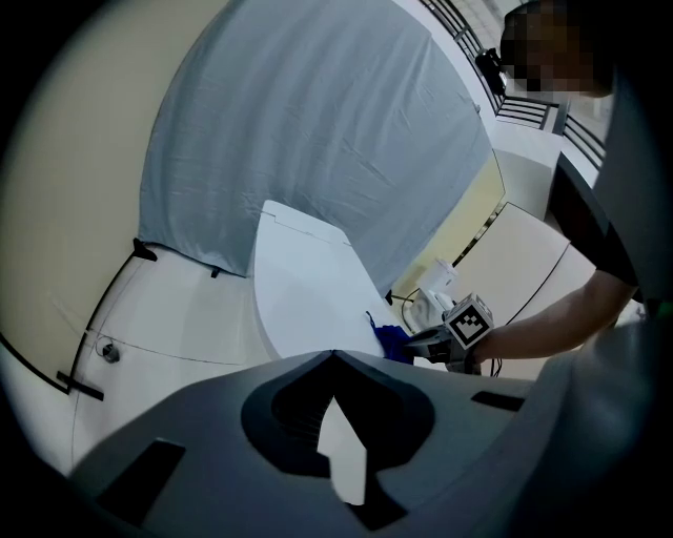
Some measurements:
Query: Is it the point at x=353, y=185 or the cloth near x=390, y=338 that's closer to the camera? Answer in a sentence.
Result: Of the point at x=353, y=185 and the cloth near x=390, y=338, the camera is closer to the cloth near x=390, y=338.
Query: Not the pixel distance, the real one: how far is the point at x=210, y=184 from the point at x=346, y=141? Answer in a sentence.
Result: The 3D distance between the point at x=210, y=184 and the point at x=346, y=141 comes to 65.7 cm.
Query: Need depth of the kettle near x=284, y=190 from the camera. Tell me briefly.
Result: No kettle in view, so I can't say.
